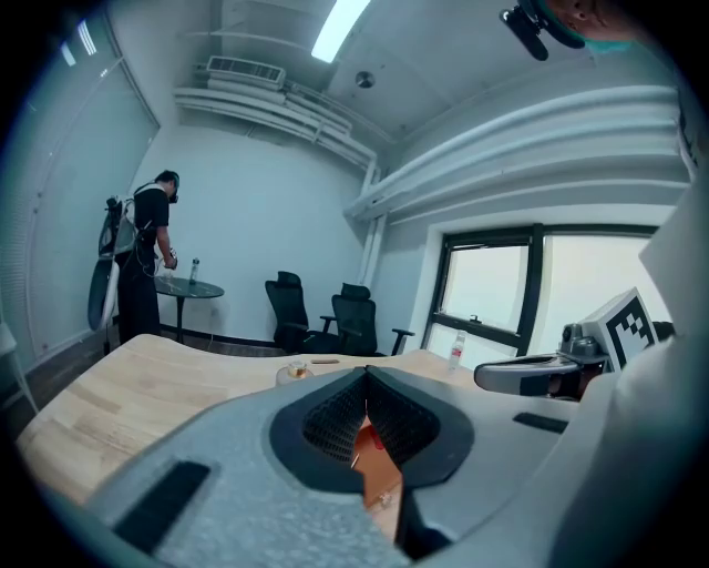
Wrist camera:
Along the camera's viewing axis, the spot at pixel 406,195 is 1.459 m out.
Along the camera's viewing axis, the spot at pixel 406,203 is 1.580 m out.
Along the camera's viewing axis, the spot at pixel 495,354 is 1.066 m out.
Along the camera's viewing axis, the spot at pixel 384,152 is 2.216 m out.
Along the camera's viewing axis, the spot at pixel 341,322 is 1.497 m out.
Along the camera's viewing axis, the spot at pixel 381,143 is 2.105 m out.
